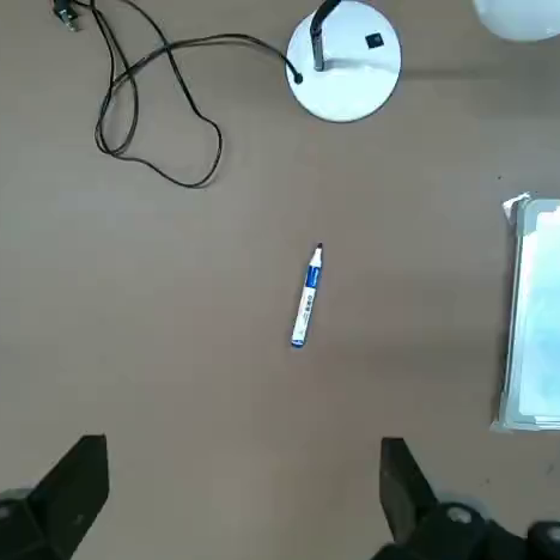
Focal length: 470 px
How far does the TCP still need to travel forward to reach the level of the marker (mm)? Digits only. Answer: 441
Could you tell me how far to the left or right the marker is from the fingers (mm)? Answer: right 46
